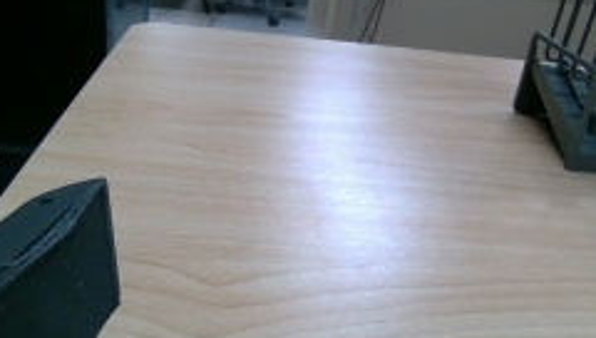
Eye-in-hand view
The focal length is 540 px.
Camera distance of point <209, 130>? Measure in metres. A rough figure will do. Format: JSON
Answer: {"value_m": 0.31}
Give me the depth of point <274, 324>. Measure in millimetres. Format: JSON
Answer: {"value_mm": 183}
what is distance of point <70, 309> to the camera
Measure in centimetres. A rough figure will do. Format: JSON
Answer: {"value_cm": 8}
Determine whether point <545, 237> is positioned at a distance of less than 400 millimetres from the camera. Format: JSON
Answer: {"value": true}
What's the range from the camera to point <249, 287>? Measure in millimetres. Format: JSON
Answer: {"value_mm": 198}
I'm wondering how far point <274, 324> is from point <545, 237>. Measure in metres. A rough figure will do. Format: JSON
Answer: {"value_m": 0.14}
